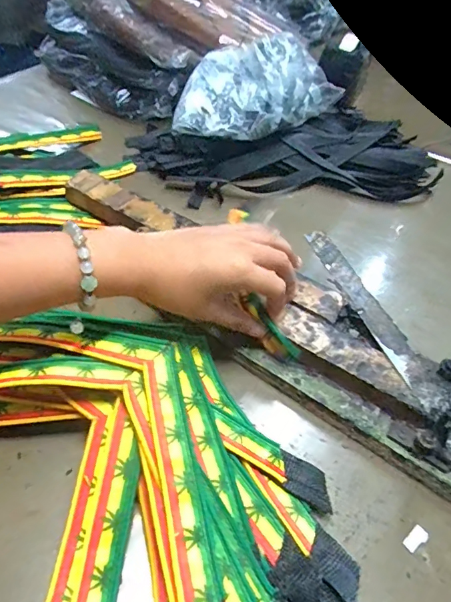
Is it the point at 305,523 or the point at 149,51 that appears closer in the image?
the point at 305,523

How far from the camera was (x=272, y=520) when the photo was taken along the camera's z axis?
308 millimetres

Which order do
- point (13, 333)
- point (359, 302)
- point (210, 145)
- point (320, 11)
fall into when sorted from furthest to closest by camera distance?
point (320, 11) → point (210, 145) → point (359, 302) → point (13, 333)

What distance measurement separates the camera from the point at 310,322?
398 millimetres

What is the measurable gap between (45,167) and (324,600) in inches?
20.69

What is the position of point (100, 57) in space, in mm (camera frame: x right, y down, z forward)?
(-185, -361, 671)

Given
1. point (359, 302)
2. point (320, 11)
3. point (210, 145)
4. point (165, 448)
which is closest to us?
point (165, 448)

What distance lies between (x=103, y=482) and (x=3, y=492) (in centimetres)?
7.6

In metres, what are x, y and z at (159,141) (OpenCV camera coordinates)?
(-0.089, -0.215, 0.609)

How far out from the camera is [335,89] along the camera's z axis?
66.1 centimetres

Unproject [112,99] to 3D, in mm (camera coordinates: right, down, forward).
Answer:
(-169, -301, 679)

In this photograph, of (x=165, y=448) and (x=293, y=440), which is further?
(x=293, y=440)

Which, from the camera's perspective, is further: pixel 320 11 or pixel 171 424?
pixel 320 11

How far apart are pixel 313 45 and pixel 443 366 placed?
93.9cm

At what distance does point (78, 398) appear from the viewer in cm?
33.1

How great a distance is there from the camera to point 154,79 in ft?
2.123

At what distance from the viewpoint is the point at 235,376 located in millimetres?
394

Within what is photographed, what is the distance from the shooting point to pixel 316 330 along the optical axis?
394mm

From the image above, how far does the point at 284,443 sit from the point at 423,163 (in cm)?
50.4

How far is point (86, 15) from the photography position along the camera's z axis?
668mm

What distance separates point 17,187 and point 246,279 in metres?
0.324

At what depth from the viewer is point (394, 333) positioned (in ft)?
1.297

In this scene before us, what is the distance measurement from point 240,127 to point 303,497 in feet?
1.445
